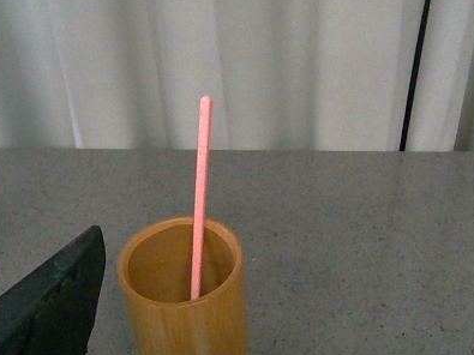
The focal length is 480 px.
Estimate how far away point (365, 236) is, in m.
0.506
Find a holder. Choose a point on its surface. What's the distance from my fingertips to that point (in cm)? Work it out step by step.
Where the fingertips would meet: pixel (290, 240), depth ≈ 10.0 cm
Holder: pixel (186, 331), depth ≈ 27.8 cm
Ahead = object depth − fingertip depth = 27.8 − 10.0 = 17.8 cm
Right of the fingertips ≈ -4.6 cm
Down from the fingertips ≈ 9.3 cm
Distance = √(ahead² + right² + down²) = √(17.8² + (-4.6)² + 9.3²) = 20.6 cm
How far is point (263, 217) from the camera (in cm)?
53.7
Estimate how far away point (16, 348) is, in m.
0.068
